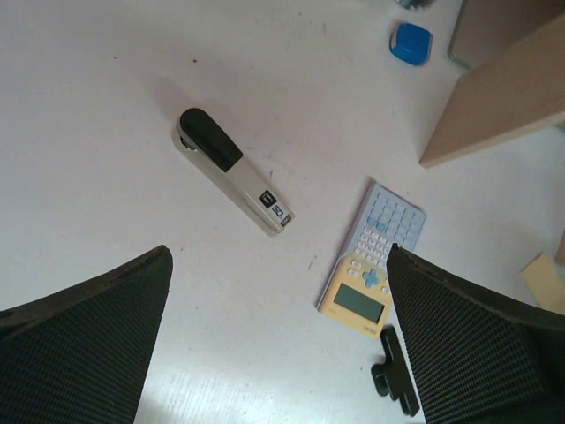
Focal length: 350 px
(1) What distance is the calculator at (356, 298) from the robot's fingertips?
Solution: about 255 millimetres
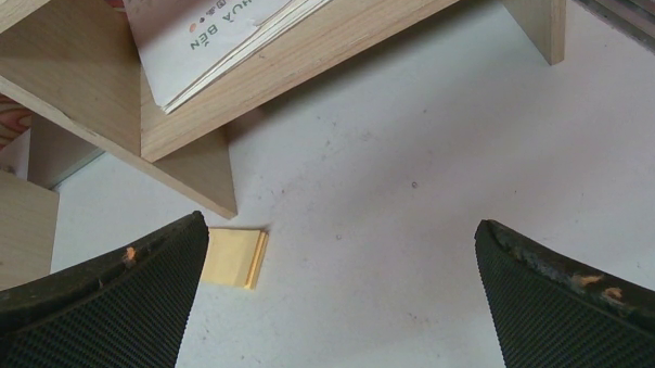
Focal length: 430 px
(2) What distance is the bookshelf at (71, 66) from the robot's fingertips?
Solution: about 248 millimetres
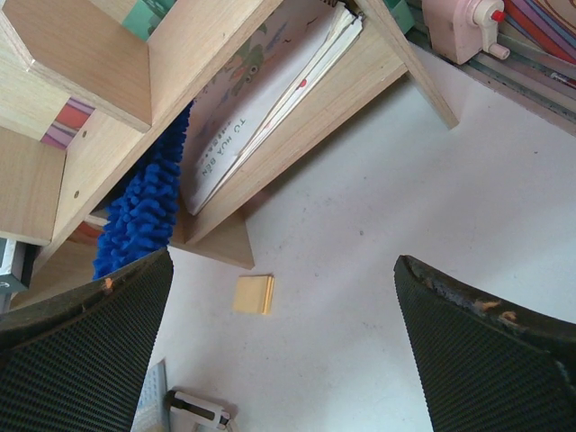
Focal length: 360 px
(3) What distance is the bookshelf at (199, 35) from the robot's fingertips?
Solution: about 229 millimetres
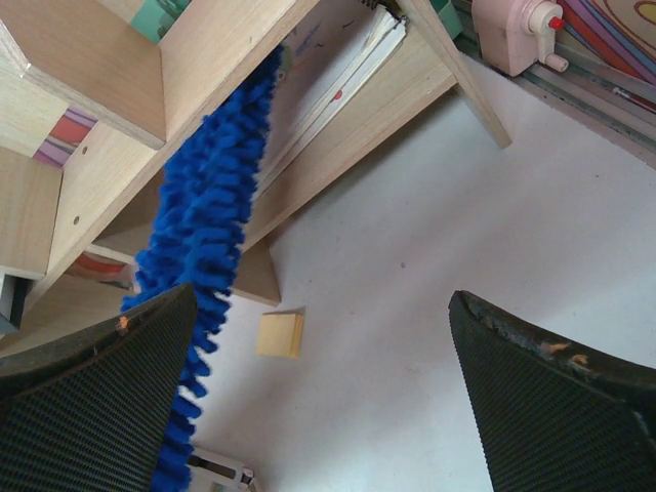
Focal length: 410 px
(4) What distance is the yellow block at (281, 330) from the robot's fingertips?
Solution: about 363 millimetres
